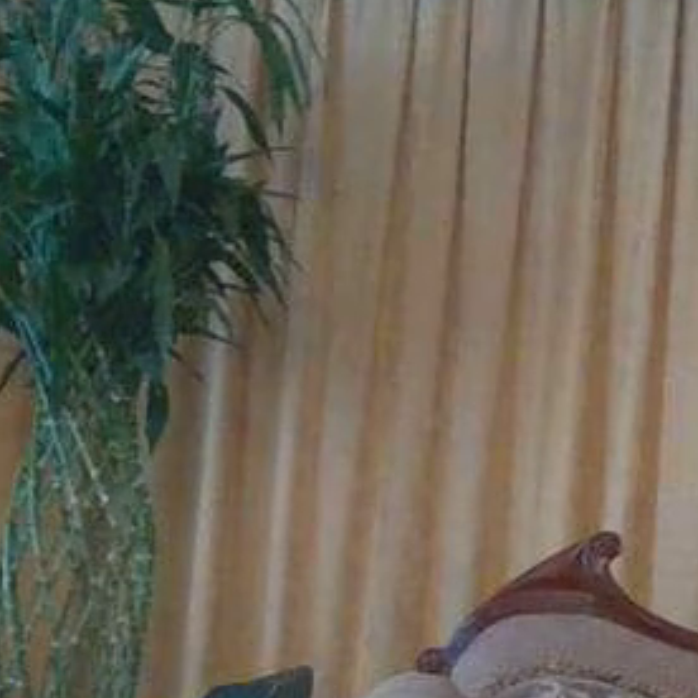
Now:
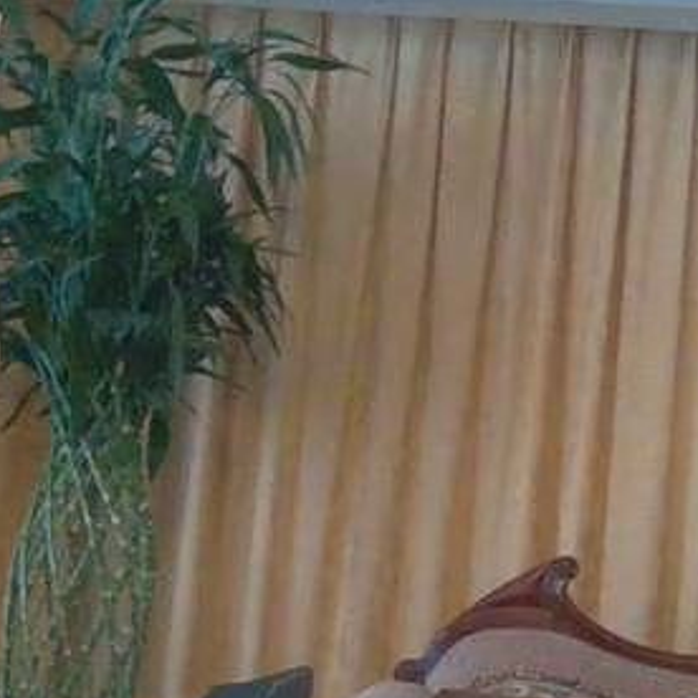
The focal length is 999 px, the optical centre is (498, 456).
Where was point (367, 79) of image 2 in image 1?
[385, 3]
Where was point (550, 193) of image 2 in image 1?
[589, 125]
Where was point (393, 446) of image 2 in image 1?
[421, 411]
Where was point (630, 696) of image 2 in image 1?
[679, 692]
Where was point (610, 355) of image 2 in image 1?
[660, 304]
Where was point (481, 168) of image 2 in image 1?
[513, 99]
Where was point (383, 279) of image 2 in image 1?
[407, 227]
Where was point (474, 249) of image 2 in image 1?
[506, 190]
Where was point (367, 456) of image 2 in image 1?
[394, 422]
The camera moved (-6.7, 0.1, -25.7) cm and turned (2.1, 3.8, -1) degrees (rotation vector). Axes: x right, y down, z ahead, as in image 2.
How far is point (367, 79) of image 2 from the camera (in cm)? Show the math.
Same point in image 1: (385, 3)
Lens distortion: small
Corrected for the turn = (385, 3) rotated by (-2.1, -3.8, 1) degrees = (327, 40)
Shift in x = 327 - 367 = -40 px
Pixels from centre = 327 - 498 = -171 px
Depth = (focal length * move right - pixels from centre * move ahead) / shift = (999 * (-6.7) - (-171) * (-25.7)) / (-40) = (-6693.3 - 4394.7) / (-40) = -11088 / (-40) = 277.2 cm
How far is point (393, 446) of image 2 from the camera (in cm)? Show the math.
Same point in image 1: (421, 411)
Lens distortion: small
Corrected for the turn = (421, 411) rotated by (-2.1, -3.8, 1) degrees = (355, 446)
Shift in x = 355 - 393 = -38 px
Pixels from centre = 355 - 498 = -143 px
Depth = (focal length * move right - pixels from centre * move ahead) / shift = (999 * (-6.7) - (-143) * (-25.7)) / (-38) = (-6693.3 - 3675.1) / (-38) = -10368.4 / (-38) = 272.9 cm
